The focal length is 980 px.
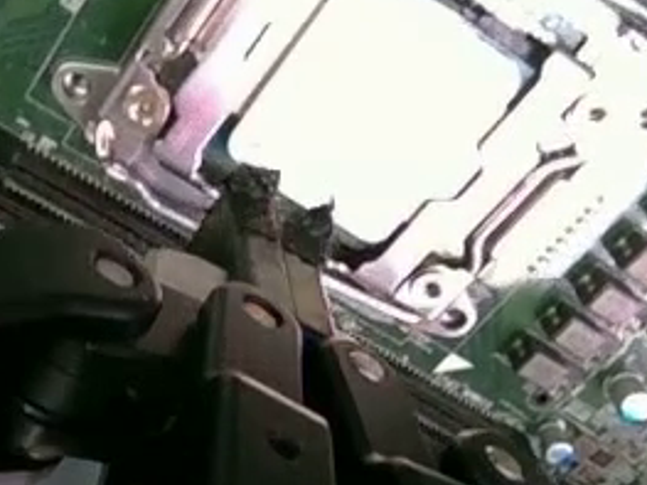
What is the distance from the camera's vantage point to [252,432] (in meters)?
0.090

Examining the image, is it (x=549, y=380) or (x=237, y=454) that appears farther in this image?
(x=549, y=380)

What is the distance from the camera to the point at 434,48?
179mm

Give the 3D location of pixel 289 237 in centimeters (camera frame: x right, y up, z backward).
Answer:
(-0.6, 0.1, -15.2)

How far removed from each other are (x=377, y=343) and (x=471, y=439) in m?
0.095

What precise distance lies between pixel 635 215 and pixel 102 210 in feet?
0.353

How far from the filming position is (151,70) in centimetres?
17.7

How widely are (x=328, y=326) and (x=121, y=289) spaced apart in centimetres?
3.4

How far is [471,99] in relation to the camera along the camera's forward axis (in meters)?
0.185

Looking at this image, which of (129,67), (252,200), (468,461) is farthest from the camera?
(129,67)

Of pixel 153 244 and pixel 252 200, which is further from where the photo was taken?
pixel 153 244

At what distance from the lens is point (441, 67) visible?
7.11 inches

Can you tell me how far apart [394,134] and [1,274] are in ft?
0.333

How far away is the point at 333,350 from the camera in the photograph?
0.123 metres

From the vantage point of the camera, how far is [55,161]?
189 millimetres

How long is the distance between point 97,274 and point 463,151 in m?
0.099

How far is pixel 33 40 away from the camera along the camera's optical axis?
177mm

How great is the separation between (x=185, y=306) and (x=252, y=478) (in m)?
0.042

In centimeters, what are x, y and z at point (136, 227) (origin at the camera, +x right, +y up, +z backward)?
(-3.8, 0.3, -19.6)

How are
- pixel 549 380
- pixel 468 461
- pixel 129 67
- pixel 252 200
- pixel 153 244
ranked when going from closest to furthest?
pixel 468 461 < pixel 252 200 < pixel 129 67 < pixel 153 244 < pixel 549 380

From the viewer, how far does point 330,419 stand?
11.3cm

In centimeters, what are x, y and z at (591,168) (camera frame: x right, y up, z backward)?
(5.1, 1.4, -20.1)

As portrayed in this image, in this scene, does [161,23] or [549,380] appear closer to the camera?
[161,23]
